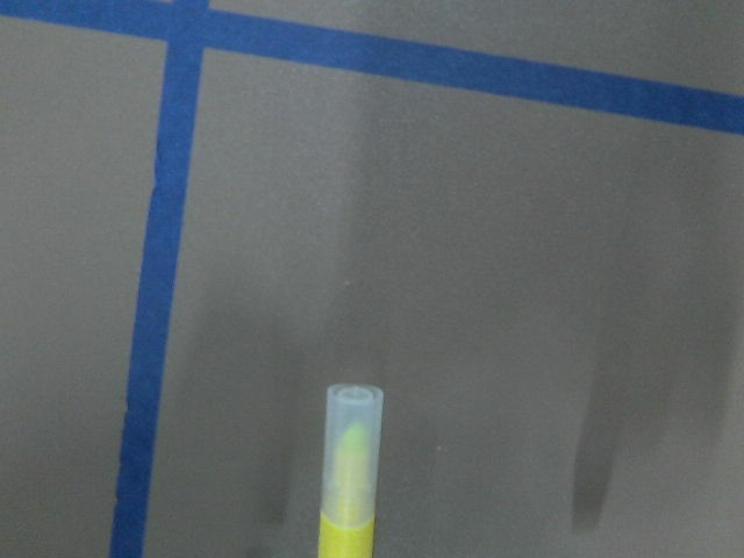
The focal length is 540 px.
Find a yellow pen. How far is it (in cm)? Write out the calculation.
Pixel: (352, 406)
Edges: (324, 470), (376, 473)
Size in the image = sqrt((376 - 324)^2 + (473 - 470)^2) = 52 px
Actual size: about 1.5 cm
Distance from the camera = focal length * actual size / size in the image = 540 * 1.5 / 52 = 15.6 cm
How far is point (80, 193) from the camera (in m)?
0.153
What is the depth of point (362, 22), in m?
0.146
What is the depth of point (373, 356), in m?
0.156
